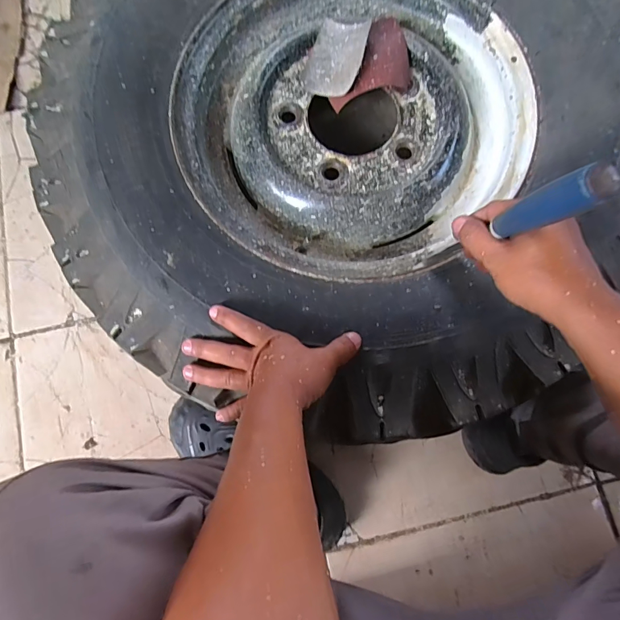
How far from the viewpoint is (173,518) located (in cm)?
22.2

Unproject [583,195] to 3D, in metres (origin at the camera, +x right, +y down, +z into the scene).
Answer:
(0.151, -0.063, 0.228)

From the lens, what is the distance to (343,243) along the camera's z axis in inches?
20.46

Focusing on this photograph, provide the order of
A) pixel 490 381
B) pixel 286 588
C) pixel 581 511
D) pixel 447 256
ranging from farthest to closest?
pixel 581 511 → pixel 447 256 → pixel 490 381 → pixel 286 588

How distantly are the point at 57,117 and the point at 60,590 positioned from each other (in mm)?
501

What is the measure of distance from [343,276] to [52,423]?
1.600 feet

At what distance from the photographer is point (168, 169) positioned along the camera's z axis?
47.4cm

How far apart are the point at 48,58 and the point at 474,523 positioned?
823mm

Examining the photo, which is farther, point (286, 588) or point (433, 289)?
point (433, 289)

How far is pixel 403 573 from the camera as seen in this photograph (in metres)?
0.568

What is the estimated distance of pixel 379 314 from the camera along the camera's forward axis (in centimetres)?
43.0

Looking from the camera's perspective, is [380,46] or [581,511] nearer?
[380,46]

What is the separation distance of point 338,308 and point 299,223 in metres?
0.140

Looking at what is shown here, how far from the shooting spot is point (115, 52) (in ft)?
1.570

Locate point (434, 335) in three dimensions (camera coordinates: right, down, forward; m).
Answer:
(0.126, 0.026, 0.417)

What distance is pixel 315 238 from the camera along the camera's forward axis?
20.64 inches

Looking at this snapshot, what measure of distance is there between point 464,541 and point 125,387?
0.537 meters

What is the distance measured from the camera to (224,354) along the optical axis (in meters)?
0.405

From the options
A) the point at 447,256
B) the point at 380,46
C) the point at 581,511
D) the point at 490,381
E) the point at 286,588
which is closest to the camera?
the point at 286,588

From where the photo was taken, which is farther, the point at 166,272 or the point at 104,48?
the point at 104,48

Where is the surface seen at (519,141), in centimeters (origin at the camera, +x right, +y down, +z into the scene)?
(25.5, -20.6, 50.4)

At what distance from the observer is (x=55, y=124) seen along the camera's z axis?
479mm

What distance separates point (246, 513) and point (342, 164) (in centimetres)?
42.5
